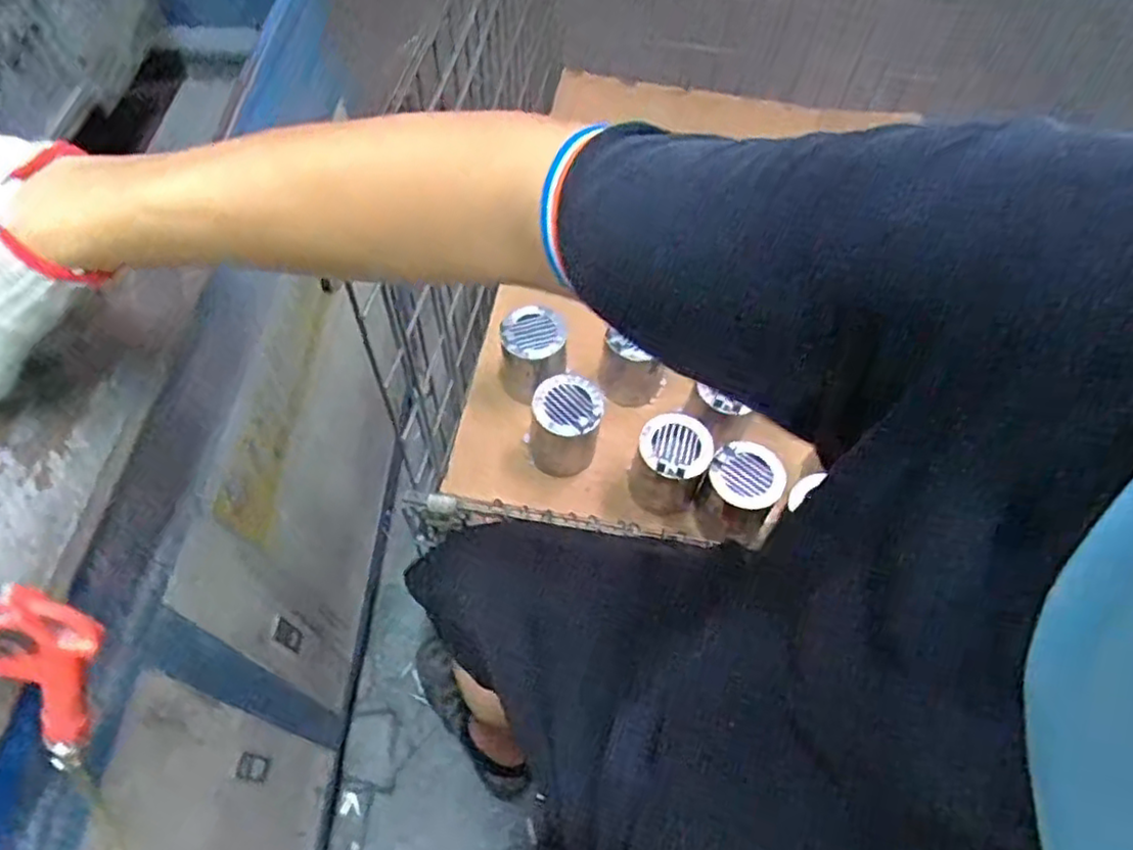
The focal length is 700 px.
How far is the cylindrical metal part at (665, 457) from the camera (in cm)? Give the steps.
Endpoints: (690, 416), (647, 511)
Physical span ≈ 13.0 cm
Apparent span = sqrt((690 - 647)^2 + (511 - 416)^2) = 104 px
Distance from the camera = focal length * physical span / apparent span = 700 * 13.0 / 104 = 87.5 cm
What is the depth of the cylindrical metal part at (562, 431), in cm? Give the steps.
Endpoints: (566, 373), (566, 477)
Physical span ≈ 13.4 cm
Apparent span = 477 - 373 = 104 px
Distance from the camera = focal length * physical span / apparent span = 700 * 13.4 / 104 = 90.2 cm
